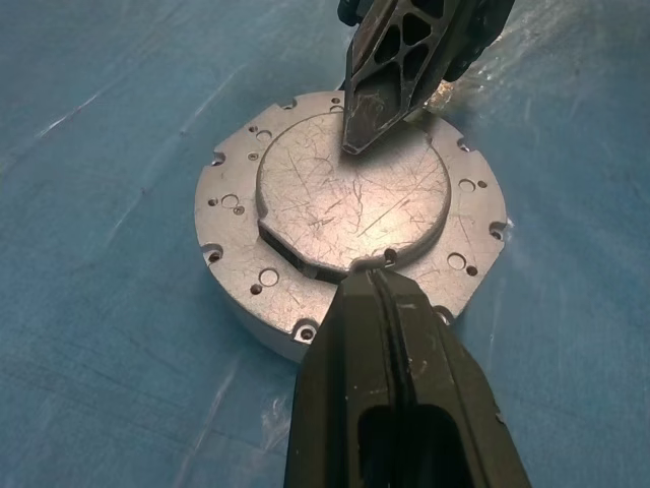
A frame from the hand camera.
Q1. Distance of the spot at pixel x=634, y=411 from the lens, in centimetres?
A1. approx. 12.8 centimetres

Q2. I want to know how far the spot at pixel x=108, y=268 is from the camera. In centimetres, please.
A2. approx. 15.2 centimetres

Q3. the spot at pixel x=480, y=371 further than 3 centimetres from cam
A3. yes

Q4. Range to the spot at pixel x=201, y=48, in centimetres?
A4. approx. 24.4 centimetres

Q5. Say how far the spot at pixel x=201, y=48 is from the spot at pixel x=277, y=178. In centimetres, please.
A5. approx. 17.1 centimetres

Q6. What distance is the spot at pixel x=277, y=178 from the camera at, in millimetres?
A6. approx. 121 millimetres

